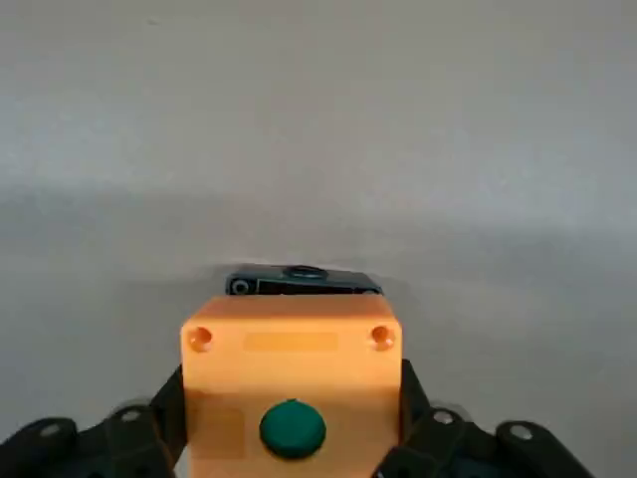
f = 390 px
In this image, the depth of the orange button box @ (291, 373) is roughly 0.122 m.
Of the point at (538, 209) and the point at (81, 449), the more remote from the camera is the point at (538, 209).
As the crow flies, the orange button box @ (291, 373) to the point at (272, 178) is 0.103 m.
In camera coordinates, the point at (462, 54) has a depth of 0.192 m.
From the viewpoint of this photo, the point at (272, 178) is 0.192 m away.
